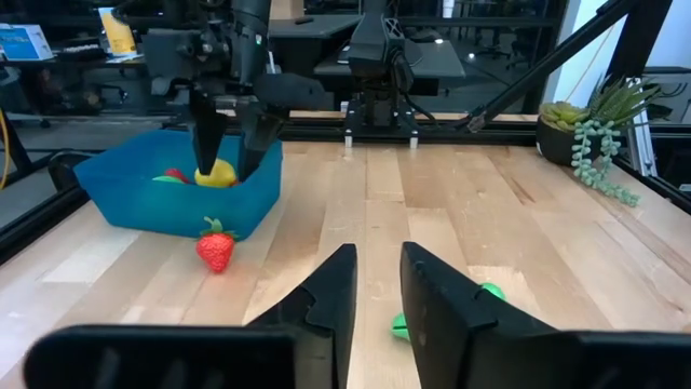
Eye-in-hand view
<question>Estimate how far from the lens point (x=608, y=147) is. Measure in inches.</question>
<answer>17.8 in</answer>
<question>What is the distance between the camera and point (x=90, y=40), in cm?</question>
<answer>186.5 cm</answer>
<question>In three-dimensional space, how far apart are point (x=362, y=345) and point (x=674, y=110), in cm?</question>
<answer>375.5 cm</answer>
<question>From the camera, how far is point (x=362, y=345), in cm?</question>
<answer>24.6 cm</answer>
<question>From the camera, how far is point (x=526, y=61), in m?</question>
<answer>3.190 m</answer>
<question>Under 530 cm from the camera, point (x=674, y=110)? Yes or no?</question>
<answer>Yes</answer>
